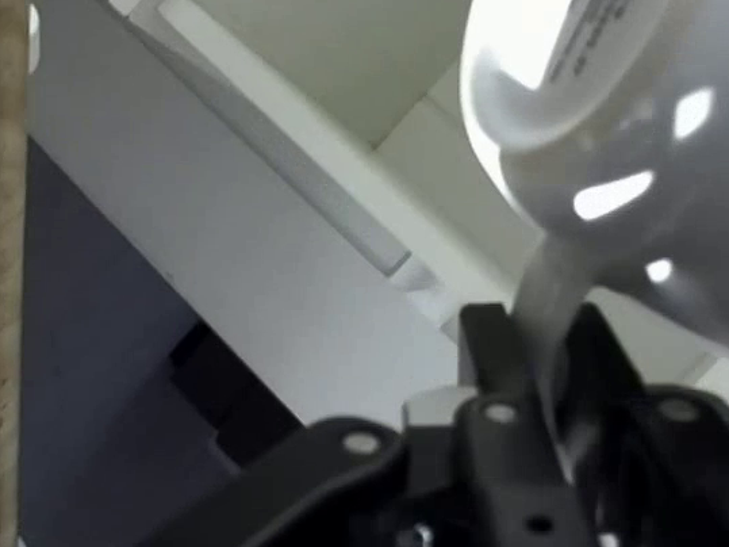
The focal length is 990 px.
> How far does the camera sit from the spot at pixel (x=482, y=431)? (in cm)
It's roughly 12.4 cm from the lens.
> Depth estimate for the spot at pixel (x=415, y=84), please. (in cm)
Maybe 62.3 cm.
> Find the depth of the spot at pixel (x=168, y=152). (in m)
Maybe 0.782 m.
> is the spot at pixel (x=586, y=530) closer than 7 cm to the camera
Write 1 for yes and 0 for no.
0
